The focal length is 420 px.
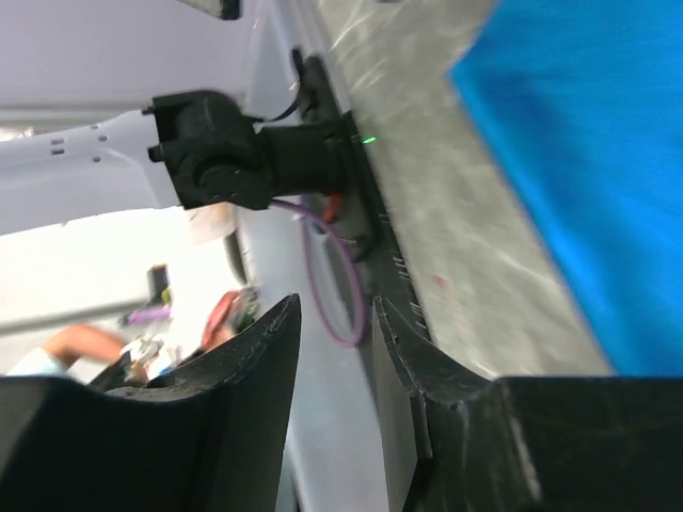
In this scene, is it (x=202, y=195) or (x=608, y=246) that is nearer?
(x=608, y=246)

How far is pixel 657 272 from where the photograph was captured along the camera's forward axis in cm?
14.8

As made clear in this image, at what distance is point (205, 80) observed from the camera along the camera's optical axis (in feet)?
2.095

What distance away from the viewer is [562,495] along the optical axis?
28mm

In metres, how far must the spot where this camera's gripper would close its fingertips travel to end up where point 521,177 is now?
0.110

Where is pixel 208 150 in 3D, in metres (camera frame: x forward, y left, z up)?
(0.304, 0.103, 0.075)

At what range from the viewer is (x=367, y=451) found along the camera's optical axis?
0.422m

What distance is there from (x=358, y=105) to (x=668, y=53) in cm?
24.1

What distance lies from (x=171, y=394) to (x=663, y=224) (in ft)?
0.534

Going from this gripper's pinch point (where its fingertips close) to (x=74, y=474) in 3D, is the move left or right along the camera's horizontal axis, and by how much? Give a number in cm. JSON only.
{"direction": "left", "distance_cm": 1.9}

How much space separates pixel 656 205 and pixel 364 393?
317 mm

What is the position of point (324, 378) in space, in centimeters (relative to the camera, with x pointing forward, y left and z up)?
(51.3, 3.0, -15.2)

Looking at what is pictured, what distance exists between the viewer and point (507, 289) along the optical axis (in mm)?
225

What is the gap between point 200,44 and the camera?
0.579m

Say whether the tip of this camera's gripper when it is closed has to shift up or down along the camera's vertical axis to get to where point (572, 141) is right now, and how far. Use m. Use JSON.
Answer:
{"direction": "up", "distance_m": 0.065}

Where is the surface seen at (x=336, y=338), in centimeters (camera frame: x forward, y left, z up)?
(44.4, 1.4, -9.0)

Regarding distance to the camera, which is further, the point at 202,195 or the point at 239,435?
the point at 202,195

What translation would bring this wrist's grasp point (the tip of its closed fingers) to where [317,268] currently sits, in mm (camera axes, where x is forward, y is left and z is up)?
(334, 32, 2)

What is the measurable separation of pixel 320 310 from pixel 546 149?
0.337 m

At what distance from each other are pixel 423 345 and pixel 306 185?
0.939 feet

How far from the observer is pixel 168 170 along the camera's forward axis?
30.2 centimetres

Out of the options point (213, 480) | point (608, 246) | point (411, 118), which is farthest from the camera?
point (411, 118)

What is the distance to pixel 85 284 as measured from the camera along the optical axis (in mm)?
2299

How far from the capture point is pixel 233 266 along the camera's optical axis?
1.075 meters

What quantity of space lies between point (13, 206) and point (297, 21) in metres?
0.314

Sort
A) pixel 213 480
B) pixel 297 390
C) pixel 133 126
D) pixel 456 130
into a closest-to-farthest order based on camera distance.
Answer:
pixel 213 480
pixel 456 130
pixel 133 126
pixel 297 390

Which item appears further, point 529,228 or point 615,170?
point 529,228
